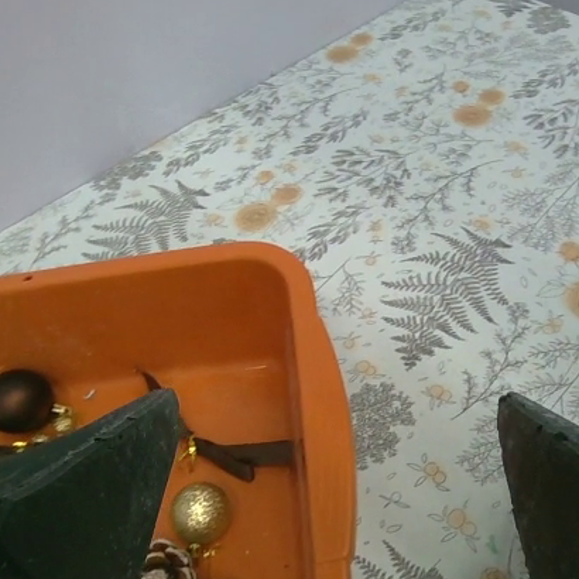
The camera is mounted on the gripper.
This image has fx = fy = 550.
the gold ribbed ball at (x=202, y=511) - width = 4 cm
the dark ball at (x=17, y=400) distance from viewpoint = 39 cm
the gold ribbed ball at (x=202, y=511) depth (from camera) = 34 cm
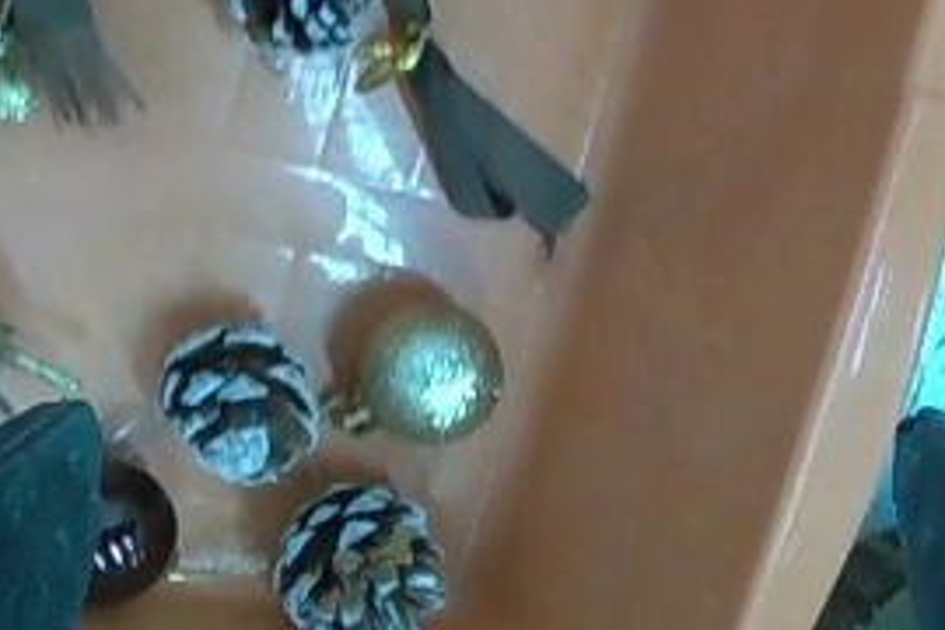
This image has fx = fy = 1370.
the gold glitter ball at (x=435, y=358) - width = 4 cm
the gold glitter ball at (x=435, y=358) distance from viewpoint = 37 cm
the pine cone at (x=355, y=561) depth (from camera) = 37 cm
